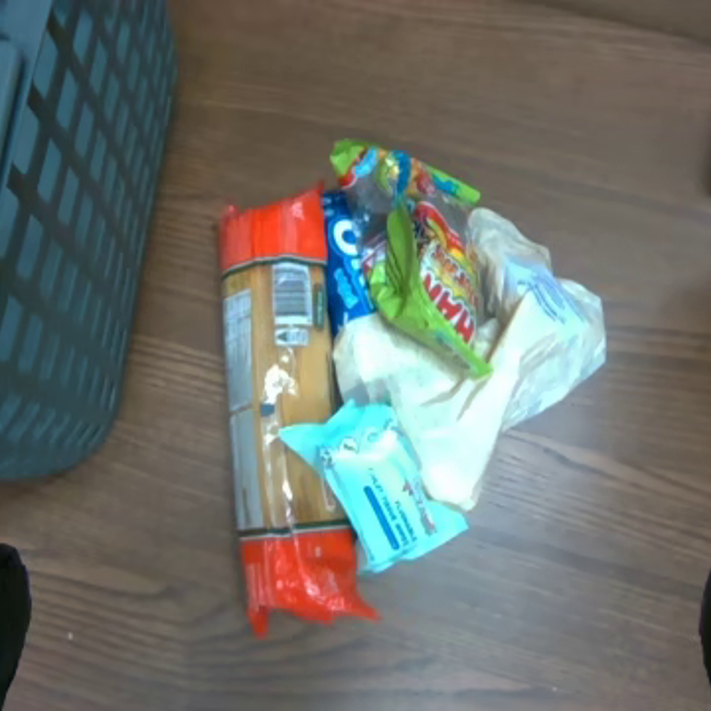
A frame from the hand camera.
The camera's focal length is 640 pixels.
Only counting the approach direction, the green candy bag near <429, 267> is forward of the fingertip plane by 12 inches.
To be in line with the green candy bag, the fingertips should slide 2 inches to the right.
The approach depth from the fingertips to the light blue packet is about 10 inches.
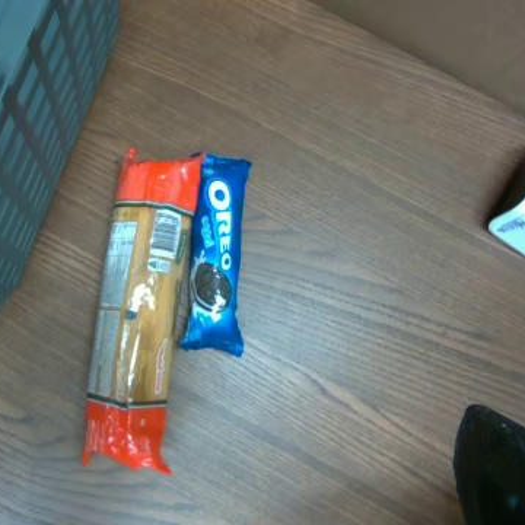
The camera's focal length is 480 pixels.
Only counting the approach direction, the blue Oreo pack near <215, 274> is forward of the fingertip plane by 13 inches.
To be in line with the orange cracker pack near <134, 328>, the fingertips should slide 2 inches to the left.
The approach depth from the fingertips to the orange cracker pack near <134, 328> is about 11 inches.
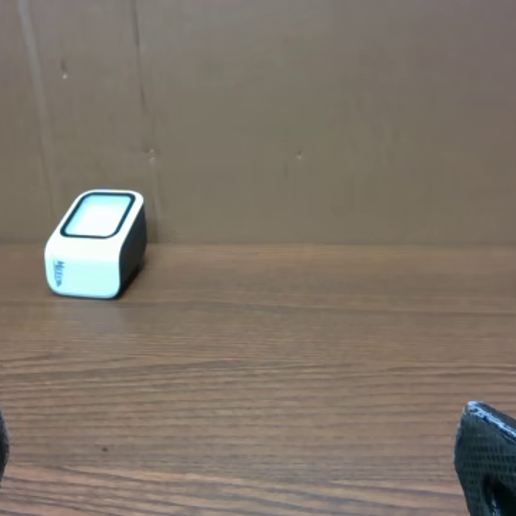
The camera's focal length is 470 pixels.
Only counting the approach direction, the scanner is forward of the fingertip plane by 15 inches.
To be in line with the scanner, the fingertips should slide 6 inches to the left.
